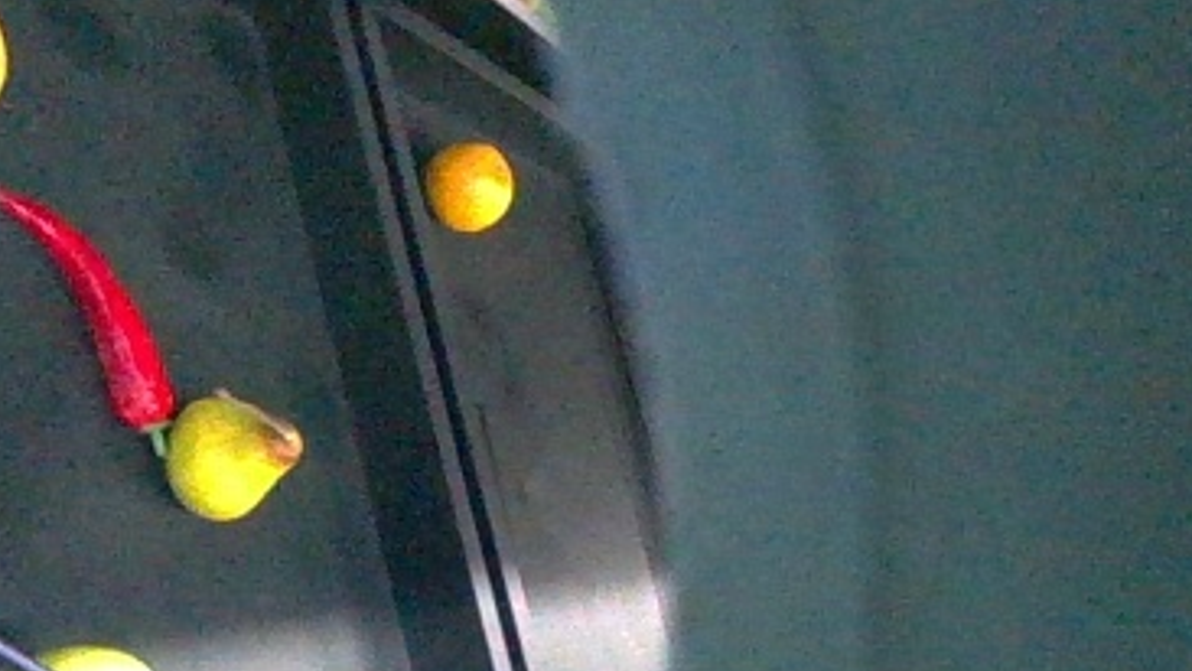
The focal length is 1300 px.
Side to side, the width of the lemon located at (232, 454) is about 7 centimetres.
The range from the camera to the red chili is 72 centimetres.
